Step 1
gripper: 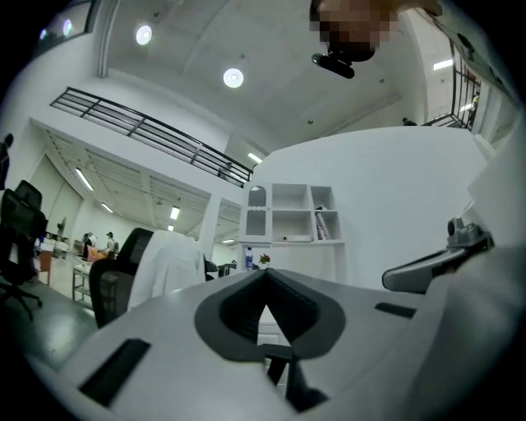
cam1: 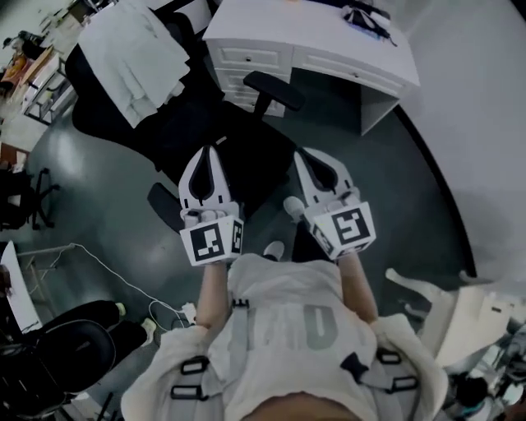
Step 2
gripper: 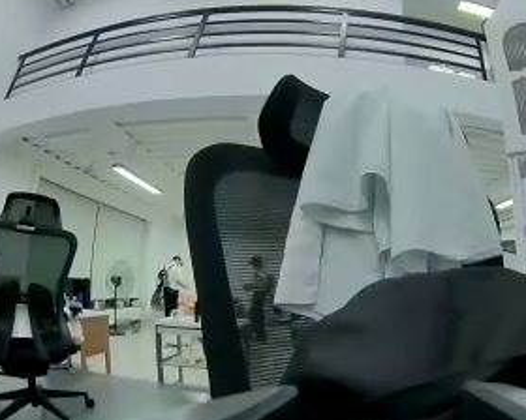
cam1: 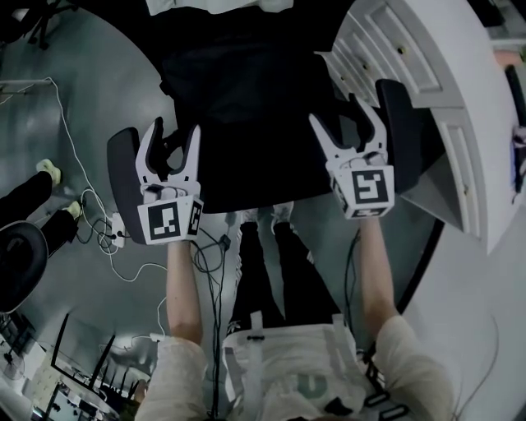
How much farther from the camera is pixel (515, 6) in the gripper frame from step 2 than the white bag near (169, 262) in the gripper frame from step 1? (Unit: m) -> 1.30
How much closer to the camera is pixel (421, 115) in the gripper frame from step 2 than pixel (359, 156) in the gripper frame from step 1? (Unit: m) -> 1.00
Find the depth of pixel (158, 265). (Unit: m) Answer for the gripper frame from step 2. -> 6.14
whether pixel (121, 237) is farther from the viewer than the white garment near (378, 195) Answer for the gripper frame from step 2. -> Yes.
